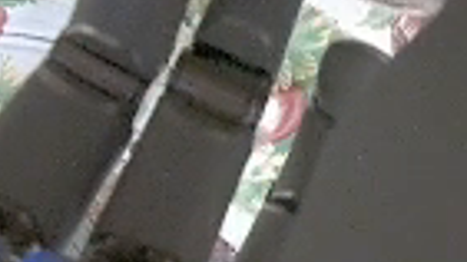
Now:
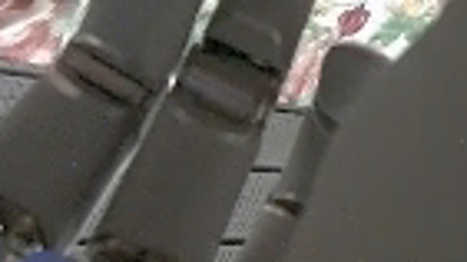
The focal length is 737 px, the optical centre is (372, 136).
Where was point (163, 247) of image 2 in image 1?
on the gripper
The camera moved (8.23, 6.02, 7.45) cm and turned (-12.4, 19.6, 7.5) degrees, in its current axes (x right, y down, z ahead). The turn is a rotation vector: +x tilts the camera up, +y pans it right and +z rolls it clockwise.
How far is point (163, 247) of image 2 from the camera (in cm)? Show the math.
Match in image 1: it moves with the camera, so can't triangulate
Depth ≈ 10.5 cm
